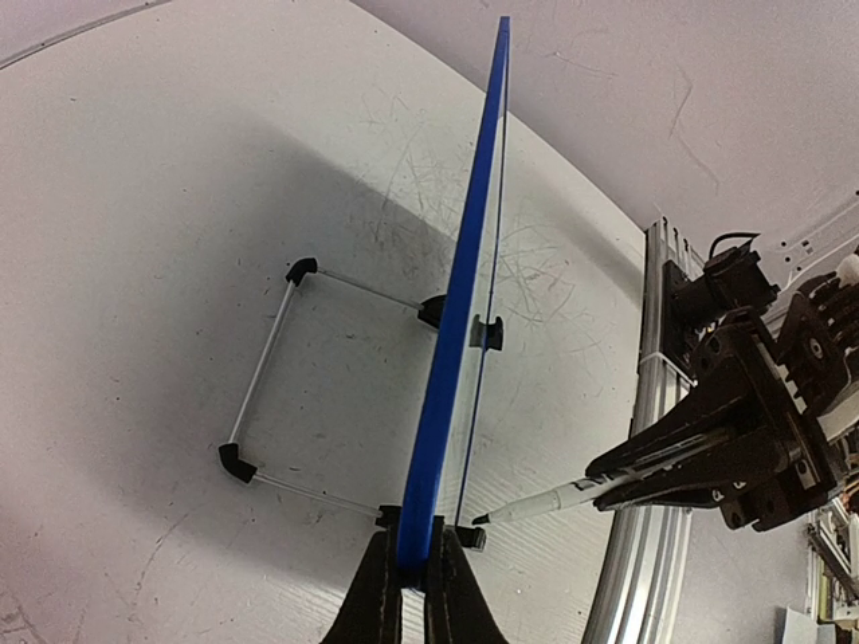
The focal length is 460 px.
Looking down the gripper's axis, the fingertips are behind the marker at (583, 490) by sixty millimetres.
The lateral move that lines the hand up with the marker at (583, 490) is sixty-seven millimetres to the right.
